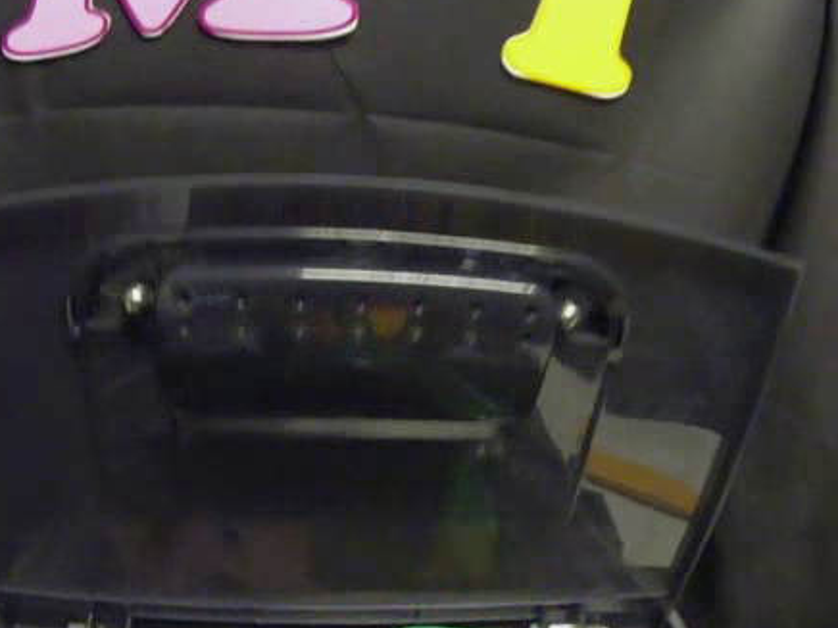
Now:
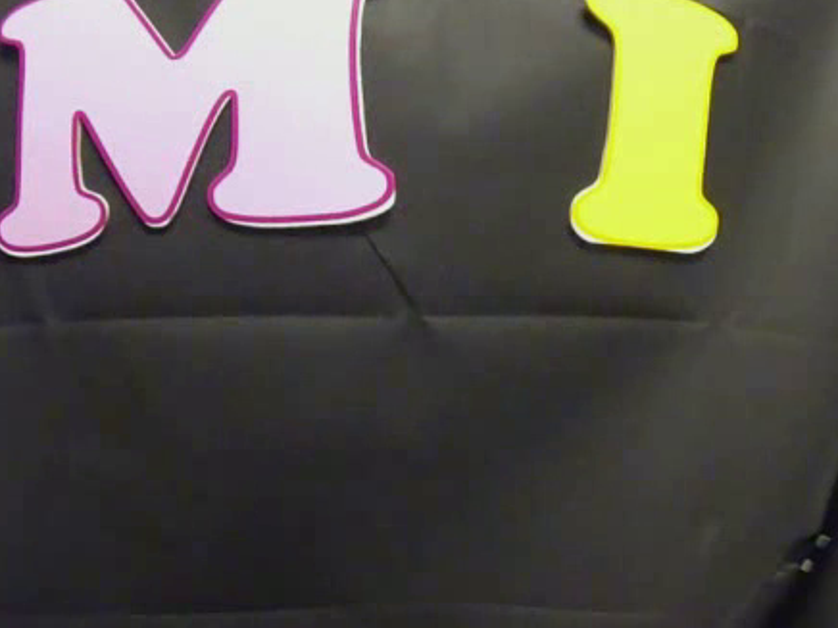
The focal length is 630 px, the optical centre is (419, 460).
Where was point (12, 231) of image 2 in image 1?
[19, 40]
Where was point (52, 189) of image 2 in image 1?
[63, 8]
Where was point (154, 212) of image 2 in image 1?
[150, 25]
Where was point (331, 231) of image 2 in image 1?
[299, 45]
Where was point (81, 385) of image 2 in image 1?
[56, 168]
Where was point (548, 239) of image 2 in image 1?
[481, 69]
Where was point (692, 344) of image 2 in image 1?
[600, 173]
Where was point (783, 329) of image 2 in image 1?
[684, 174]
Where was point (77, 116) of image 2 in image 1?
out of view
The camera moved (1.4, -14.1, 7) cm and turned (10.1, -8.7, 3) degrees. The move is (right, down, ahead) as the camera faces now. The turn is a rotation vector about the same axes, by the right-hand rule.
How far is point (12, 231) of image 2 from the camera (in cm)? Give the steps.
In image 1: (19, 40)
Lens distortion: too large to triangulate
Depth ≈ 43.7 cm
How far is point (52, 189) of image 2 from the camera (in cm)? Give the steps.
In image 1: (63, 8)
Lens distortion: too large to triangulate
Depth ≈ 42.9 cm
